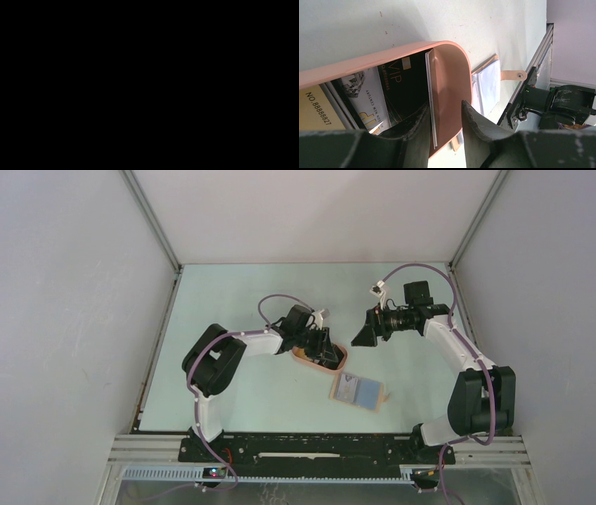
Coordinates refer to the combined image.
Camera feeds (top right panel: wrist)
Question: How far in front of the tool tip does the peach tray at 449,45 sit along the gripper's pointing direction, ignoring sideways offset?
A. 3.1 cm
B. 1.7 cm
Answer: A

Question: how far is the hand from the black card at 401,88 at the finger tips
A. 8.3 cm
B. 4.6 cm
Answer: B

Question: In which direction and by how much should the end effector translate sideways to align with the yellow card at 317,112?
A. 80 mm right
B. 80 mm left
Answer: B

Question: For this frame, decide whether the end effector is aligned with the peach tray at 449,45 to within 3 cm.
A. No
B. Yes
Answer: A

